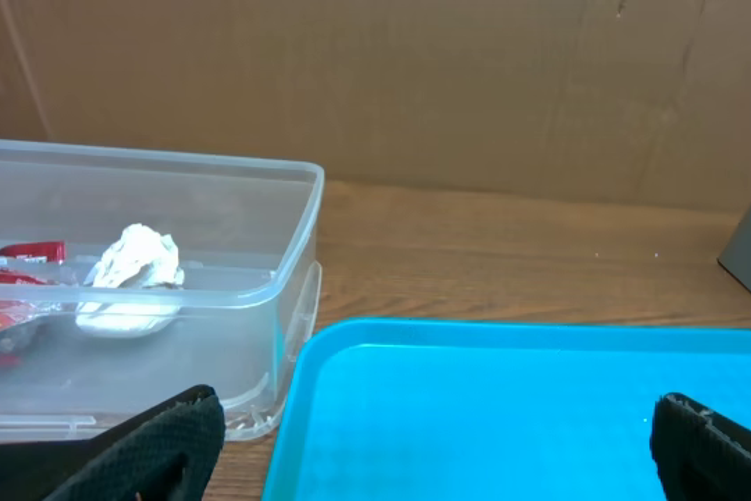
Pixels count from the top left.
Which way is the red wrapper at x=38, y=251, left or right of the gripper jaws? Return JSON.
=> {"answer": "left"}
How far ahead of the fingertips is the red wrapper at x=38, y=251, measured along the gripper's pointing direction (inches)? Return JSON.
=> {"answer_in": 9.9}
